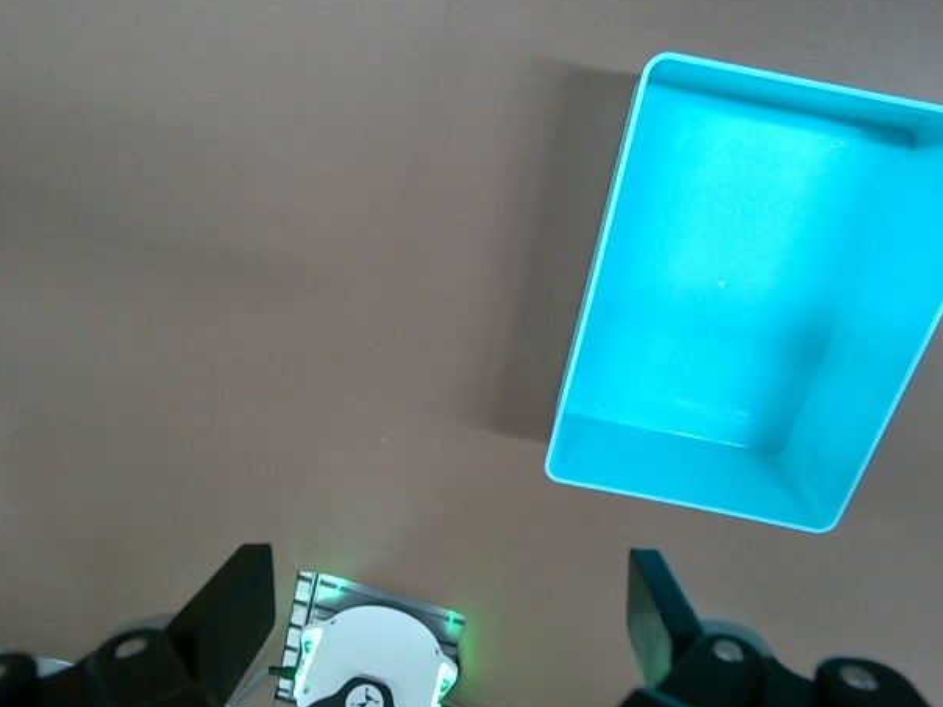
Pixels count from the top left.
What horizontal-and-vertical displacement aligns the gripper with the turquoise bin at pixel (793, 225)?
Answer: Centering the claw on the turquoise bin at pixel (793, 225) means moving it 0.26 m right and 0.12 m up.
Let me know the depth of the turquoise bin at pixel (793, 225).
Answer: The turquoise bin at pixel (793, 225) lies at roughly 0.50 m from the camera.
